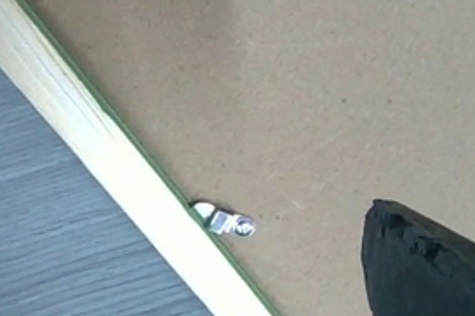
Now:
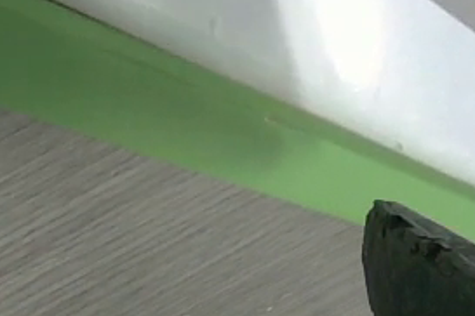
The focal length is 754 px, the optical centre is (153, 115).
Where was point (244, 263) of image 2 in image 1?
hidden
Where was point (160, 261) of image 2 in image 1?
hidden
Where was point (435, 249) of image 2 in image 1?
on the gripper
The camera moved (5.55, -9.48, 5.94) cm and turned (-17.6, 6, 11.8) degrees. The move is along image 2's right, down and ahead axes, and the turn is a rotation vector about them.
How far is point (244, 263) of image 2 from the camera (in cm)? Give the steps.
In image 1: hidden, so can't triangulate
Depth by eye: about 22.6 cm
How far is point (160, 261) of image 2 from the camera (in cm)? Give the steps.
In image 1: hidden, so can't triangulate
Depth by eye: about 21.2 cm
